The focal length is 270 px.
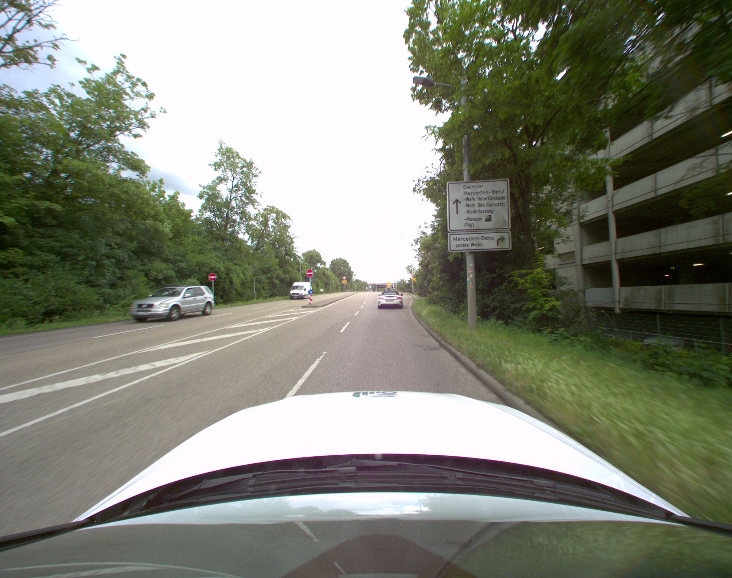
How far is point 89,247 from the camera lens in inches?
539

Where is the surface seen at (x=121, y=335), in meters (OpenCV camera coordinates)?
(-8.04, 1.53, 8.81)

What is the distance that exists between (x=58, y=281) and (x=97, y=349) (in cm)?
893

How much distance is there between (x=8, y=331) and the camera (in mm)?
9458

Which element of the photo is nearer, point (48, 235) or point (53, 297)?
point (53, 297)

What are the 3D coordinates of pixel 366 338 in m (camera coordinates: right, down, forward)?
(-0.12, 1.51, 8.13)

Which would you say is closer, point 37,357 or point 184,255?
point 37,357

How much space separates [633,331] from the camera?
1674cm

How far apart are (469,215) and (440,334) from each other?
381cm

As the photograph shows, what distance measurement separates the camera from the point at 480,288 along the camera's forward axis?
1340cm

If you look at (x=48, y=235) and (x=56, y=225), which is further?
(x=56, y=225)

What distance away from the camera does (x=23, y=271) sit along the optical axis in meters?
11.3

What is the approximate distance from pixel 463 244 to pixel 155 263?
768 inches

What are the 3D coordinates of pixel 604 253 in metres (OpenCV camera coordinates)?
(14.57, -2.07, 17.11)

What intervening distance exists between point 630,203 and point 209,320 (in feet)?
74.9

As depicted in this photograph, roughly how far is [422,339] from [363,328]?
9.05 feet

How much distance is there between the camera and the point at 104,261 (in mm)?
14598

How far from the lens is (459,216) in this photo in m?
8.70

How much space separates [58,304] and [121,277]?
495 cm

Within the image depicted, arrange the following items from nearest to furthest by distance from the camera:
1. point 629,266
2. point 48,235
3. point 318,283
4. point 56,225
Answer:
point 48,235
point 56,225
point 629,266
point 318,283

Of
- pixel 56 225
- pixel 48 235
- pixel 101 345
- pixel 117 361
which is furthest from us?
pixel 56 225

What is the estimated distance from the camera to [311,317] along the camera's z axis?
45.0ft

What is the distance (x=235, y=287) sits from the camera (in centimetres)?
2832
